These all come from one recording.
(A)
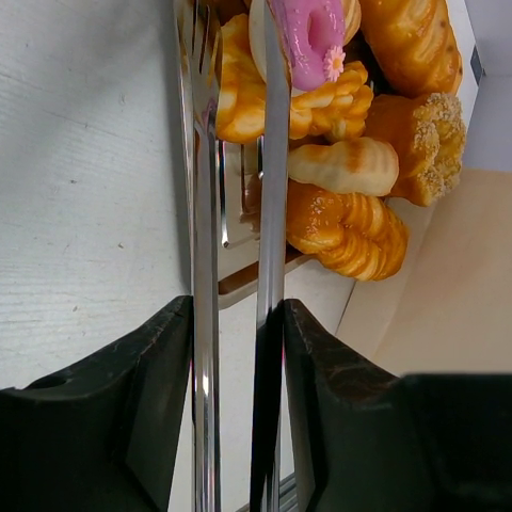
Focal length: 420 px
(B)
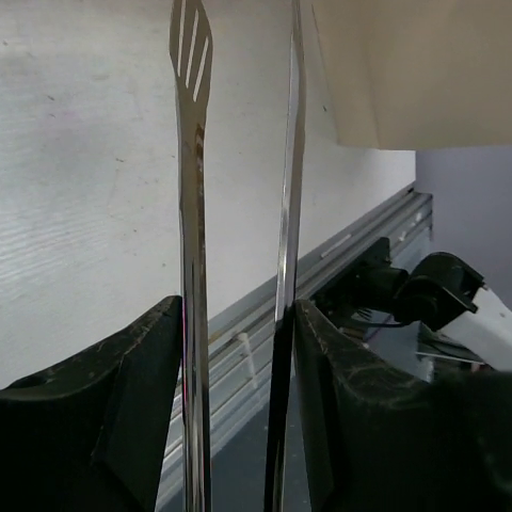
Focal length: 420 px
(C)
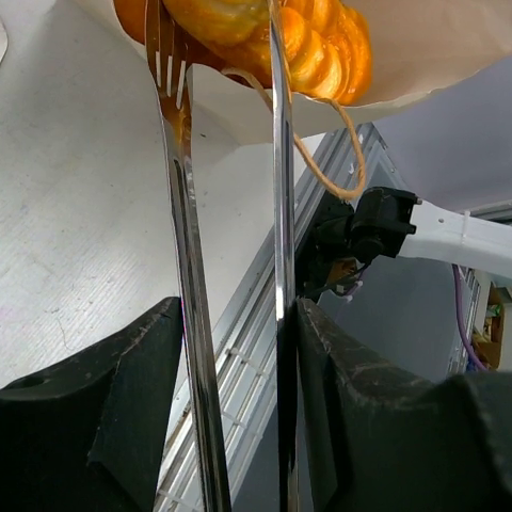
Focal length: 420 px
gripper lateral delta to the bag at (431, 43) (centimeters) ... 16.2 right
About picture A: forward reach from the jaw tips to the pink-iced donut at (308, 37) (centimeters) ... 16.9
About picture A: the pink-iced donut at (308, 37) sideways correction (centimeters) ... 3.7 right
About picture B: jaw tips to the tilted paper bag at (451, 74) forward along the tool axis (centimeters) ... 24.6
